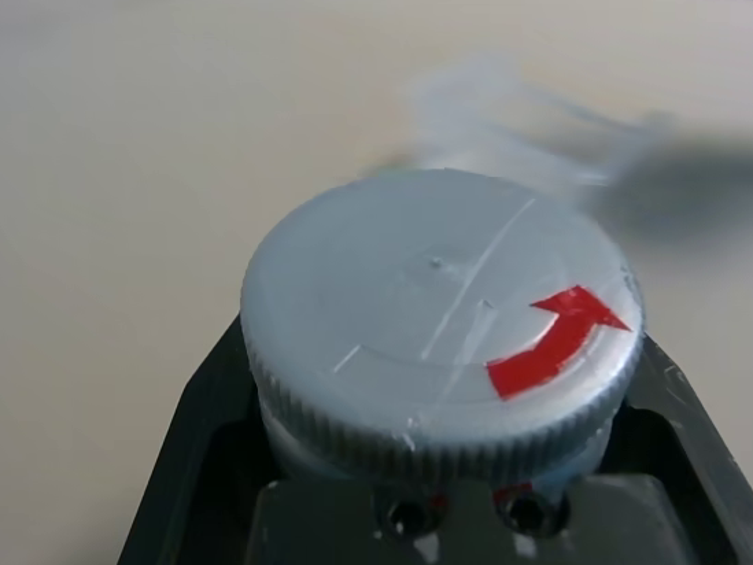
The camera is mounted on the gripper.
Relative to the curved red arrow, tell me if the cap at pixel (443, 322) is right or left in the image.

left

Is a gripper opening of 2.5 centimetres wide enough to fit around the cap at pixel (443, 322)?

no

